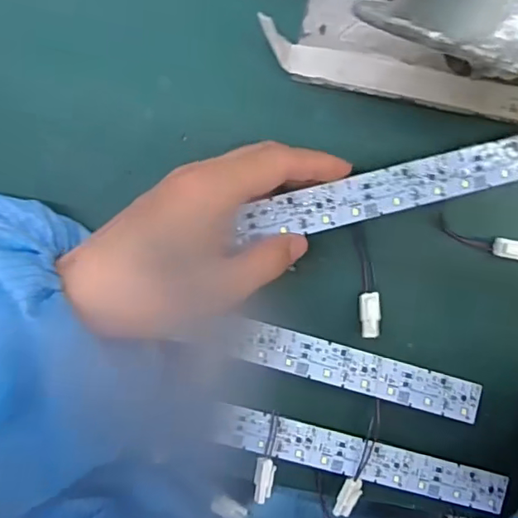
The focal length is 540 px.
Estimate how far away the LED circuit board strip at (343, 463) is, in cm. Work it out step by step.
Edge pixels: (219, 423), (504, 497)
Actual size ≈ 18.4 cm
Size in pixels = sqrt((504 - 219)^2 + (497 - 423)^2) = 294 px
Depth = focal length * actual size / size in pixels = 540 * 18.4 / 294 = 33.8 cm
